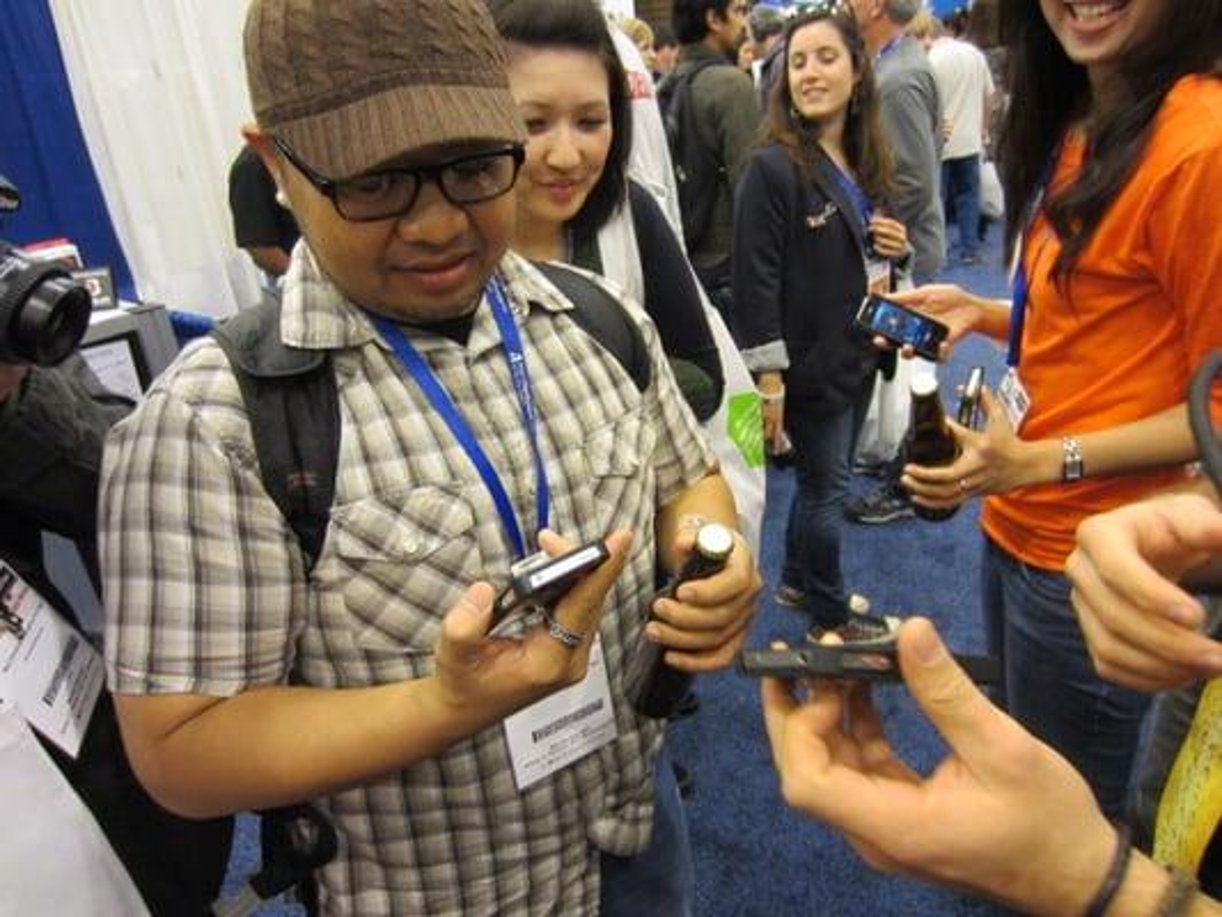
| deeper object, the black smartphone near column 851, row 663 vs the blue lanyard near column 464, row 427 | the blue lanyard |
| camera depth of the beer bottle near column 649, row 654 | 81 cm |
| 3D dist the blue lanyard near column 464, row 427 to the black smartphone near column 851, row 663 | 30 cm |
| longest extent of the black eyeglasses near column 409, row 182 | 12 cm |
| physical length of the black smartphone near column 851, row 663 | 14 cm |
